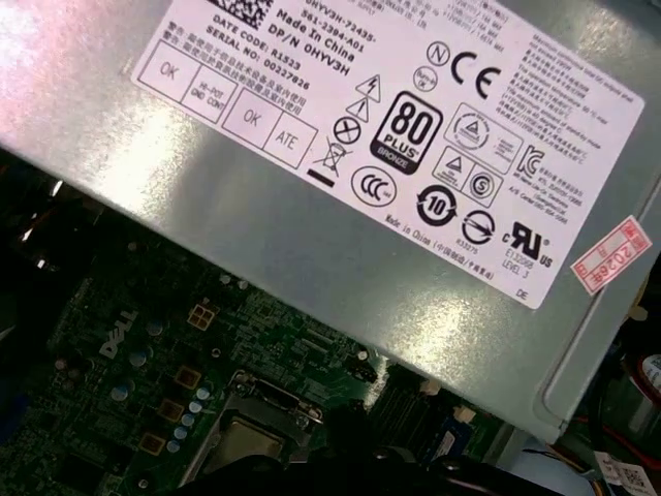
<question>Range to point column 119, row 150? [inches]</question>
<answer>2.5</answer>
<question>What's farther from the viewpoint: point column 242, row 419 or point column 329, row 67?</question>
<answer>point column 242, row 419</answer>
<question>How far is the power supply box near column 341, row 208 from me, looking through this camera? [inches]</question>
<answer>2.7</answer>
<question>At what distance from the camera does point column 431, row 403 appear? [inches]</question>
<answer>8.3</answer>
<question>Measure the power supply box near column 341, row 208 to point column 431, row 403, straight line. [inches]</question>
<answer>6.9</answer>
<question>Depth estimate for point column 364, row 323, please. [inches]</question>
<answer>2.7</answer>
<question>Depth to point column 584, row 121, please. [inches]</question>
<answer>2.8</answer>
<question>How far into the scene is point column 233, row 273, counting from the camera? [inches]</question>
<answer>2.6</answer>
